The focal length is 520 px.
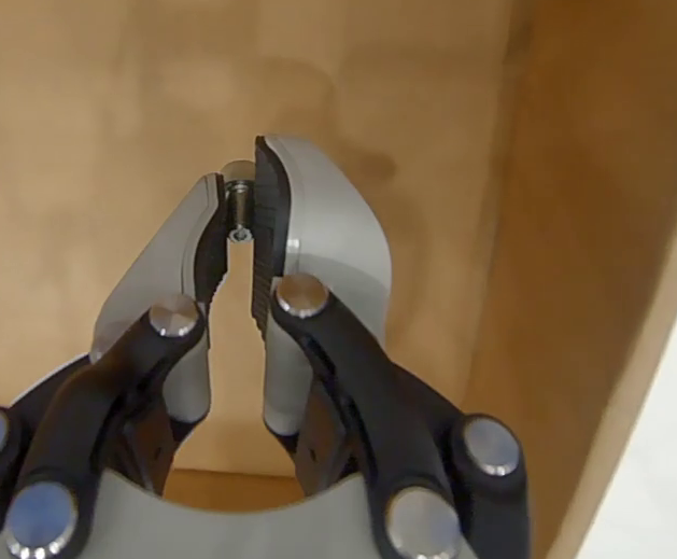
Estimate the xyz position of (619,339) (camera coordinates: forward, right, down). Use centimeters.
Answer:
(12.0, 5.6, 1.1)

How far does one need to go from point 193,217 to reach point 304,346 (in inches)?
1.52

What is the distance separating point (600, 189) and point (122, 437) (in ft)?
0.34

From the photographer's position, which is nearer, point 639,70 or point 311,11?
point 639,70

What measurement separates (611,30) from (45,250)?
0.17 meters

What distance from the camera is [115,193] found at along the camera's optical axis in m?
0.15

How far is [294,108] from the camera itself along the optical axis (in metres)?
0.14

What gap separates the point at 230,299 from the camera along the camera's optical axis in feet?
0.58

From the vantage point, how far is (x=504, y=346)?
0.17 metres

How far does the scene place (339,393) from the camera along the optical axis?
0.08m

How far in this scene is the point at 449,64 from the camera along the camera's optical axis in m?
0.14

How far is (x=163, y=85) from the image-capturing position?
13.1 cm

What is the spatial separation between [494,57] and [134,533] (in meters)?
0.13

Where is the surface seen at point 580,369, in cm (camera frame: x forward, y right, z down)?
(13.5, 5.5, 1.9)

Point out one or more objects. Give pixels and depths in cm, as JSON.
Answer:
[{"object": "small metal screw", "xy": [237, 200], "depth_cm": 12.2}]

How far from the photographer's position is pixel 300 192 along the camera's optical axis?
0.11 m

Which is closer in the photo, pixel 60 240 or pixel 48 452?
pixel 48 452

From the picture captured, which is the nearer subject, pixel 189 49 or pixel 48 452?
pixel 48 452
